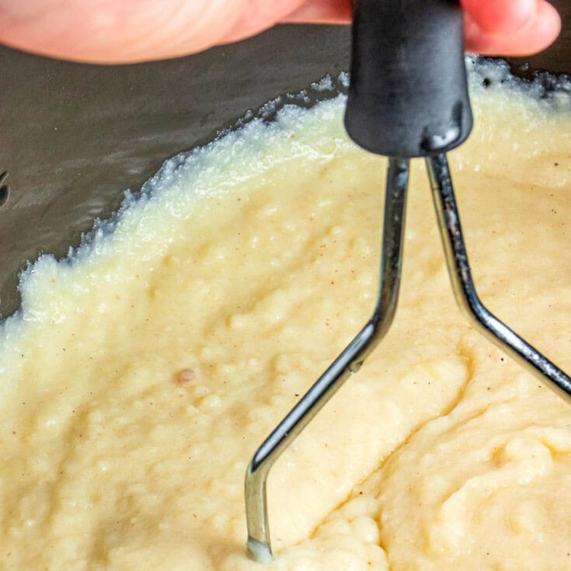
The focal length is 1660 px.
From where this photo was taken, how far away is the masher metal wire near (337, 367)? (Unit: inches)
Answer: 15.5
